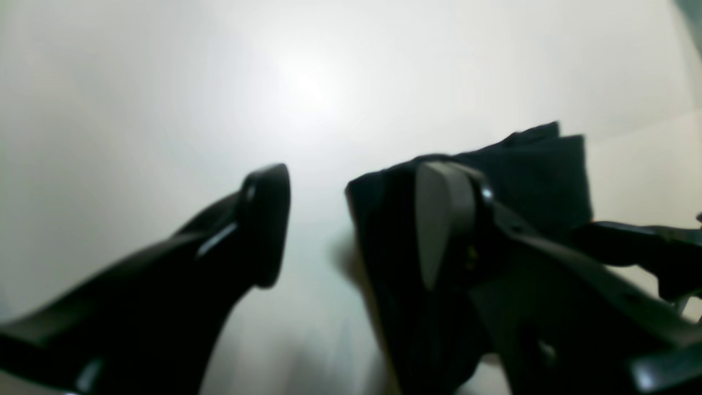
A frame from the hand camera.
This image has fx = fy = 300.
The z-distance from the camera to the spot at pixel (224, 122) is 0.21 m.
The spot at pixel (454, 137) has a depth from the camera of 0.27 m.
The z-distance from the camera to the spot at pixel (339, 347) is 0.21 m.
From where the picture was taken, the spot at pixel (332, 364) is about 0.21 m away.
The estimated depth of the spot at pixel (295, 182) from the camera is 0.22 m.
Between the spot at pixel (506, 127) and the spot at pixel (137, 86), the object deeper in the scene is the spot at pixel (506, 127).
